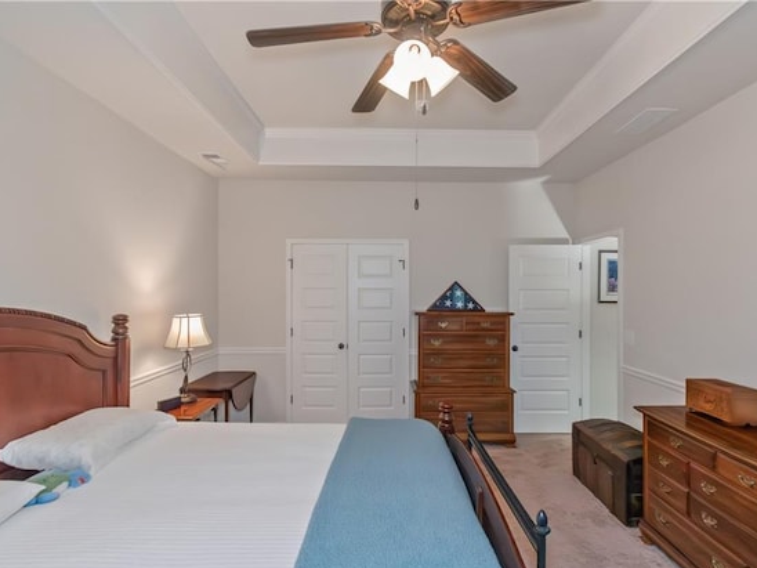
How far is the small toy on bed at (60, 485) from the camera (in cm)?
159.3
